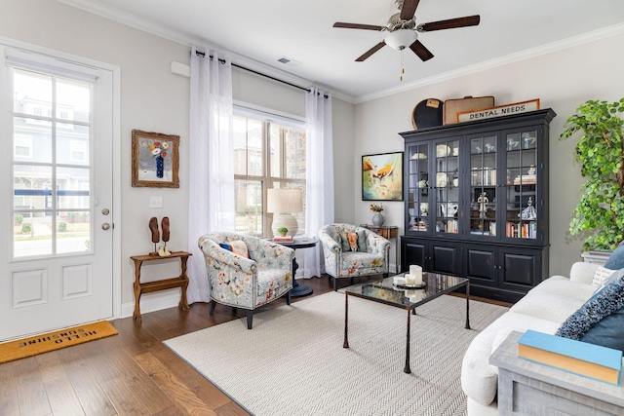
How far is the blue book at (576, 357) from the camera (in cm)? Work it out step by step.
Endpoints: (518, 344), (621, 369)
Actual size ≈ 34.1 cm
Apparent size = sqrt((621 - 518)^2 + (369 - 344)^2) = 106 px
Focal length ≈ 330 px
Depth = focal length * actual size / apparent size = 330 * 34.1 / 106 = 106.2 cm
